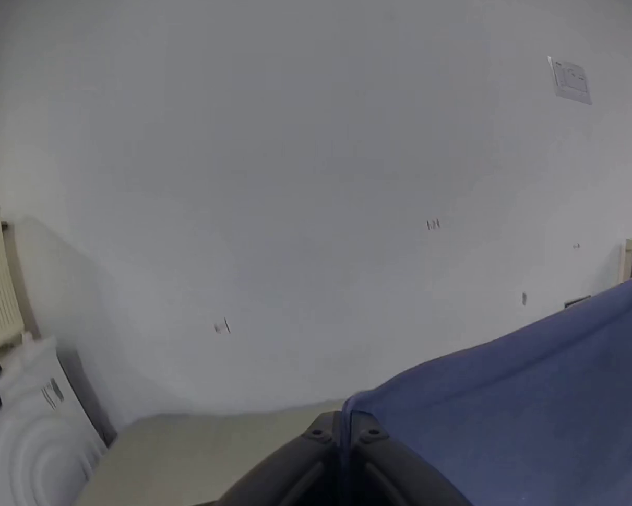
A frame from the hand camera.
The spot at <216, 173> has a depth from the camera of 0.754 meters.
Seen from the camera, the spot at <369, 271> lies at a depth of 0.803 meters.
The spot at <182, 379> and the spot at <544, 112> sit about 1.492 meters from each other.
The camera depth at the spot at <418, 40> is 0.700 meters.
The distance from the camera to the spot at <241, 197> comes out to 0.767 meters.
